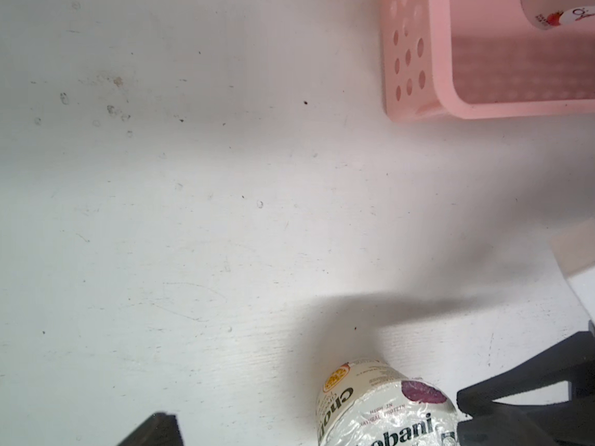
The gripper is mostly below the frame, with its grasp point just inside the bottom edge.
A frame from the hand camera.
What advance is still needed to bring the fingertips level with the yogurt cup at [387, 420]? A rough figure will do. Roughly 6 centimeters.
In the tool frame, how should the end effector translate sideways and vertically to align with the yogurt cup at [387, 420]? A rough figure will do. Right: 3 centimeters, down: 8 centimeters.
